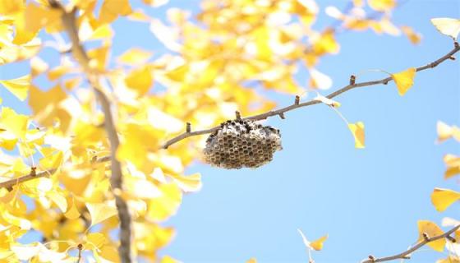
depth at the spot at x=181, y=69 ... 1.080 m.
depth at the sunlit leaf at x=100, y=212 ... 1.422 m.
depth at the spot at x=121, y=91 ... 0.975 m.
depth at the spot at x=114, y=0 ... 1.073 m.
